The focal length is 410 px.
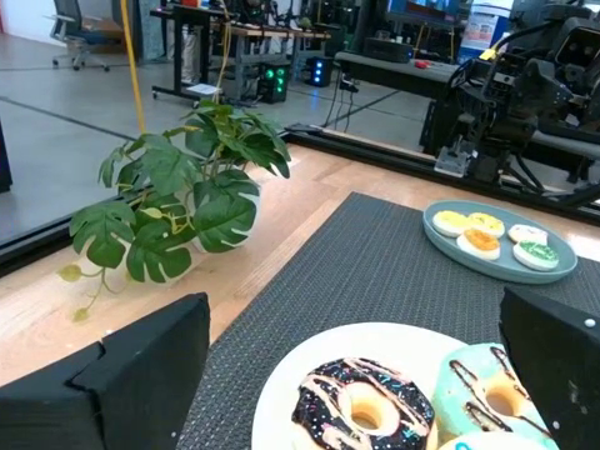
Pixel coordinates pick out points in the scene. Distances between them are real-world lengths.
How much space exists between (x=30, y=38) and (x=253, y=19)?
10.835 ft

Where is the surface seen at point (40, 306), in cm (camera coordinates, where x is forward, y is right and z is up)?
(31.1, -19.7, -6.2)

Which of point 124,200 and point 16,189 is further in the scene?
point 16,189

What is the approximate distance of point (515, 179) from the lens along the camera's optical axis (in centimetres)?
73.4

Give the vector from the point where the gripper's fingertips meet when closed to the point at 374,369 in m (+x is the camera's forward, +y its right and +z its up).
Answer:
(0.140, 0.032, -0.070)

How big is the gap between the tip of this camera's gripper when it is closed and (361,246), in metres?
0.361

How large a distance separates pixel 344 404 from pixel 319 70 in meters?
5.663

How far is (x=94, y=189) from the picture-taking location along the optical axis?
2331mm

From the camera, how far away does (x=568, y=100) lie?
49.0 centimetres

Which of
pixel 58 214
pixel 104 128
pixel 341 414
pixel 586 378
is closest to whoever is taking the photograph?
pixel 586 378

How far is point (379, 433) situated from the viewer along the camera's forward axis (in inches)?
8.25

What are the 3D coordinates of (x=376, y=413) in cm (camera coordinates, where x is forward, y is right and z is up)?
(22.4, 4.3, -10.6)

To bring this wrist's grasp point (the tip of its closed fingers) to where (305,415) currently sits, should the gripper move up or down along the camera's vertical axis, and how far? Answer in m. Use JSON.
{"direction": "down", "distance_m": 0.083}

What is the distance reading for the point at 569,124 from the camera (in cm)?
51.4

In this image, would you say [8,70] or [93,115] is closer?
[93,115]

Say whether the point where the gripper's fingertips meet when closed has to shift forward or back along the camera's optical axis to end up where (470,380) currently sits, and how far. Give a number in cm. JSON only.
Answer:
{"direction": "forward", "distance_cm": 13.6}

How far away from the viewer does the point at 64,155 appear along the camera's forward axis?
8.895 ft

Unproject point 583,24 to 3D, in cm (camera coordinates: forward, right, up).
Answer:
(47.6, 34.3, 24.3)

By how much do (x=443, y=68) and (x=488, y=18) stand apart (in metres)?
0.188

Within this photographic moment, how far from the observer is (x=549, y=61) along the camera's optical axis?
1.663 feet

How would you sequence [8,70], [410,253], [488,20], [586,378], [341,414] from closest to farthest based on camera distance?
[586,378]
[341,414]
[410,253]
[488,20]
[8,70]

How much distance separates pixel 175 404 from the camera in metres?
0.085

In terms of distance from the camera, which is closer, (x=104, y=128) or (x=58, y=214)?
(x=58, y=214)

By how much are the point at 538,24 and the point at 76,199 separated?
2.250 m

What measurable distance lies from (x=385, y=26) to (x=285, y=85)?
3970 mm

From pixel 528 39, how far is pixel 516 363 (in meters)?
0.620

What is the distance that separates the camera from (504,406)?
0.236 meters
